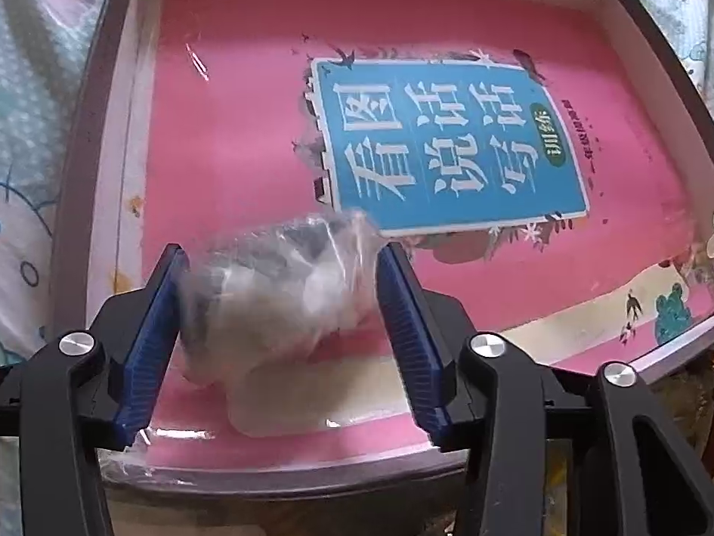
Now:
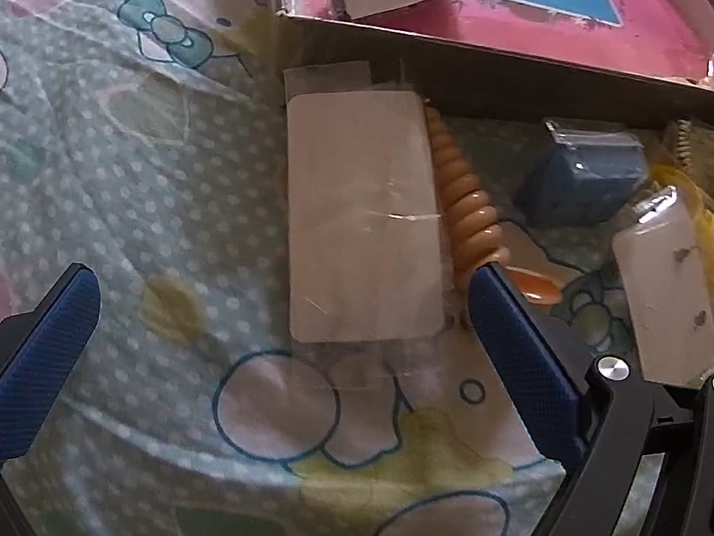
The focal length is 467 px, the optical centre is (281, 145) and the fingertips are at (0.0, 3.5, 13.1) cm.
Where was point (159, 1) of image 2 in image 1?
out of view
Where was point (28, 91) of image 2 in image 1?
out of view
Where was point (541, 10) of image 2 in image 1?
[479, 233]
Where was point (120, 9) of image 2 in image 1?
out of view
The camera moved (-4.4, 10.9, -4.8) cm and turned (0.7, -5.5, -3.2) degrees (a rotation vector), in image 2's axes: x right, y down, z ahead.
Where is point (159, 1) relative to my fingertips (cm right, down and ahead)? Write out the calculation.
Same point in image 1: out of view, so can't triangulate
Depth ≈ 18.3 cm
Right of the camera ≈ -5.1 cm
Down from the camera ≈ -5.9 cm
Offset = (right, down, depth) − fingertips = (-5.1, -5.9, 18.3) − (0.0, 3.5, 13.1) = (-5.1, -9.4, 5.2) cm
Between the fingers? no
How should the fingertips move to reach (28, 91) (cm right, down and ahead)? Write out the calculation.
Same point in image 1: out of view, so can't triangulate
Depth ≈ 15.3 cm
Right of the camera ≈ -9.3 cm
Down from the camera ≈ -2.0 cm
Offset = (right, down, depth) − fingertips = (-9.3, -2.0, 15.3) − (0.0, 3.5, 13.1) = (-9.3, -5.5, 2.2) cm
Between the fingers? no
